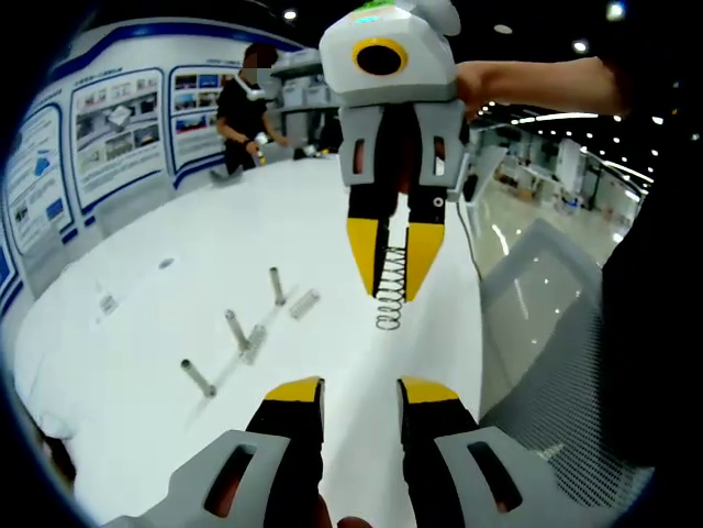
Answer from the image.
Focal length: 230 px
depth of the spot at <283, 88> (centimetres): 207.8
closer to camera (the spot at <311, 261> vs the spot at <453, 248>): spot at <311, 261>
deeper of the spot at <310, 156> and the spot at <386, 230>: spot at <310, 156>
distance from the spot at <230, 316> to the spot at <344, 364> (centimetres): 13.2
depth to the spot at <344, 364> (centimetres): 23.9
range the spot at <283, 88> to the spot at <311, 261> (centimetres): 284.1
the spot at <230, 316> camera range (centimetres): 21.4
